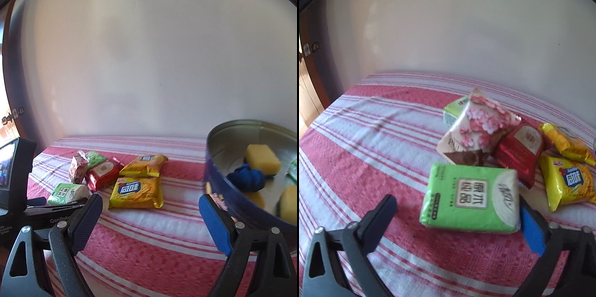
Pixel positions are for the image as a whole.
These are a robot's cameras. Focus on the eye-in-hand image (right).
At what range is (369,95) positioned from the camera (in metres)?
0.246

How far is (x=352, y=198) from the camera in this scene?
0.365 feet

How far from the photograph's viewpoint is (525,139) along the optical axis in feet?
0.402

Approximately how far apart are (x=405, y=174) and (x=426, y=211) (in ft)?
0.181

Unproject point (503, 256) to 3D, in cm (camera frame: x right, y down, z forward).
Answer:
(4.4, 8.5, 8.0)

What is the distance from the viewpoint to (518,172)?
11.3 cm

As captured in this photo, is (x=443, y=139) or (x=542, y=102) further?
(x=542, y=102)

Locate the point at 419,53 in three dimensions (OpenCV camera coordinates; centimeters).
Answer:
(-7.1, -23.3, 27.9)

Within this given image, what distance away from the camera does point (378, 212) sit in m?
0.079

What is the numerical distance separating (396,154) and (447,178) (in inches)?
2.95

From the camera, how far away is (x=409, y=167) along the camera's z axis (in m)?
0.136

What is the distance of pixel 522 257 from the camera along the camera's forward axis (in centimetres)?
7.6

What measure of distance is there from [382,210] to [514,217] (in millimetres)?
90

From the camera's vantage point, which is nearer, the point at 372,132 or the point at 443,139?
the point at 443,139

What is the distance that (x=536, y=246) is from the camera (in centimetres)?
5.6

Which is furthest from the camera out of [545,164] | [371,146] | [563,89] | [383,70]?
[383,70]

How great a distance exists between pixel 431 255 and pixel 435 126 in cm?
14.2
